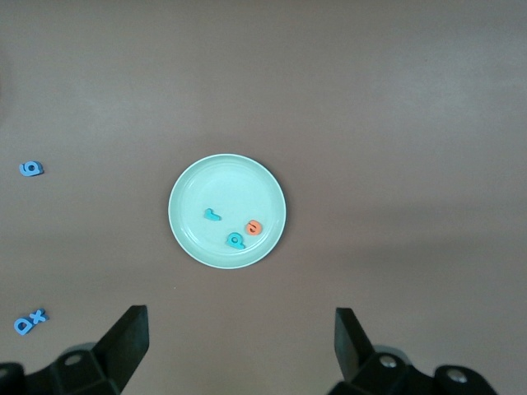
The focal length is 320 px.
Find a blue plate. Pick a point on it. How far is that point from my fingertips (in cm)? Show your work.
Where the fingertips would meet: at (244, 314), depth ≈ 16.4 cm
Blue plate: at (226, 202), depth ≈ 55.7 cm
Ahead = object depth - fingertip depth = 55.7 - 16.4 = 39.3 cm
Right of the fingertips ≈ -5.8 cm
Down from the fingertips ≈ -5.4 cm
Total distance = √(ahead² + right² + down²) = √(39.3² + (-5.8)² + (-5.4)²) = 40.1 cm
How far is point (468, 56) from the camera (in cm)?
52.1
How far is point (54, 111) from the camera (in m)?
0.540
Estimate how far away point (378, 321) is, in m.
0.596
